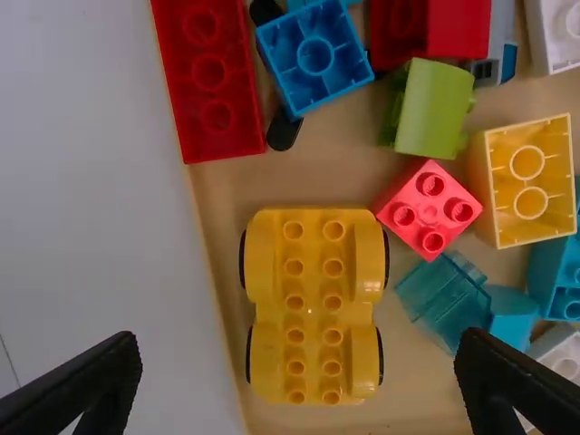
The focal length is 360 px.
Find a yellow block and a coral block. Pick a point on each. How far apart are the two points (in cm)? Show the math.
Yellow block: at (496, 196), depth ≈ 14.8 cm
Coral block: at (428, 209), depth ≈ 14.7 cm
Offset in the image plane ≈ 3.0 cm
Depth offset = 14.8 − 14.7 = 0.1 cm
Straight-line distance = √(offset in the image plane² + depth offset²) = √(3.0² + 0.1²) = 3.0 cm
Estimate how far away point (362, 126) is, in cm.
15.9
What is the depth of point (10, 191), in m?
0.17
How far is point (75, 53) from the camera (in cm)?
15.5
